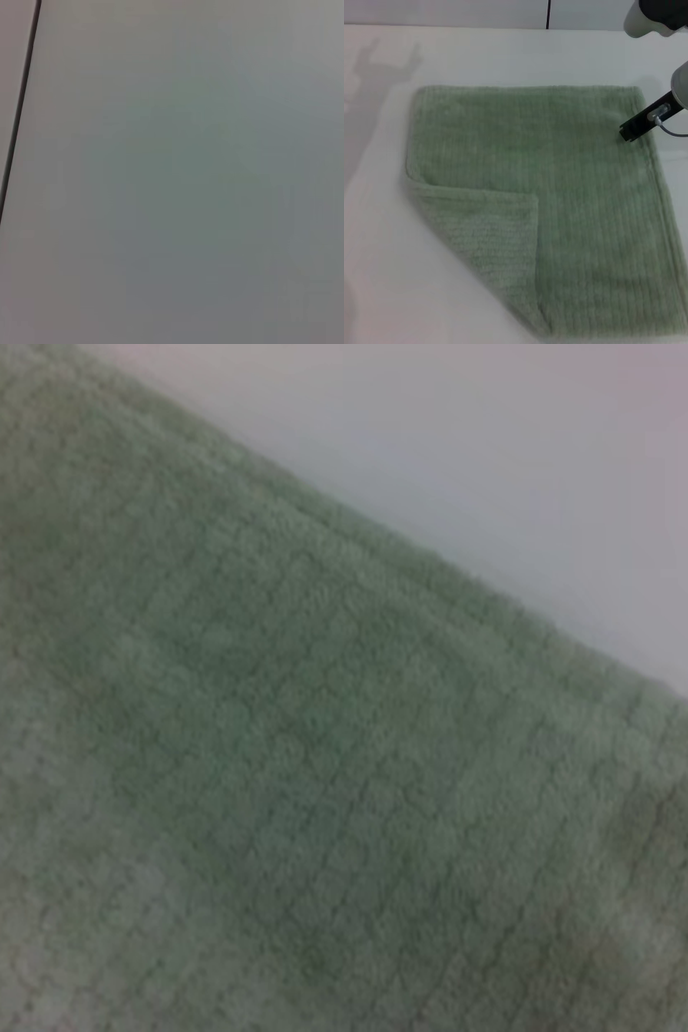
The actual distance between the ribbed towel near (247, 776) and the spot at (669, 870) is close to 3.9 inches.
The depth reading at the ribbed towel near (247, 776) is 8.3 inches.
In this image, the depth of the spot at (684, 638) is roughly 8.8 inches.
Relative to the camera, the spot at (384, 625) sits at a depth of 8.9 inches.
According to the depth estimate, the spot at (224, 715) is 8.6 inches from the camera.
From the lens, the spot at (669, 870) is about 7.8 inches away.
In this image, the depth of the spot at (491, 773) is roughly 8.2 inches.
